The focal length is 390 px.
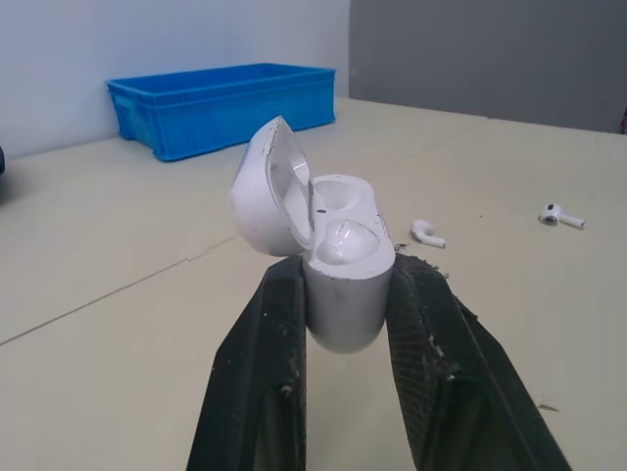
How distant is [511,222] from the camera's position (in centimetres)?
30.4

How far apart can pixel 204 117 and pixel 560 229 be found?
40.3cm

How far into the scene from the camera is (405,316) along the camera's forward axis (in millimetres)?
74

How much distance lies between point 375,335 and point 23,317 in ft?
0.773

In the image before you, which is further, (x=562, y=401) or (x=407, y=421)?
(x=562, y=401)

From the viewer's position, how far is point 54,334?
0.216 metres

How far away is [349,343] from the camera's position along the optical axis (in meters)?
0.089

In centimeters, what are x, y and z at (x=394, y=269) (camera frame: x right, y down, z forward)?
(1.7, 0.7, 8.4)

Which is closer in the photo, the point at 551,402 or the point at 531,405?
the point at 531,405

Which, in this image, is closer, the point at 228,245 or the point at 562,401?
the point at 562,401

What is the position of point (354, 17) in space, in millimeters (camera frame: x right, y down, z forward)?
(87, -490, 857)

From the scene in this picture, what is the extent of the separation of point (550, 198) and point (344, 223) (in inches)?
12.57

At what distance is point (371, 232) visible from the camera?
3.51 inches

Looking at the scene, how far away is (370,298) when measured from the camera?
0.081 metres

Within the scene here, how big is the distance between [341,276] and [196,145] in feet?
1.505

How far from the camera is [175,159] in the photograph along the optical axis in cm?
47.8

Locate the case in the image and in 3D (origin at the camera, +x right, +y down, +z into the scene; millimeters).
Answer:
[333,249], at (4, 3, 83)

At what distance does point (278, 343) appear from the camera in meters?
0.064
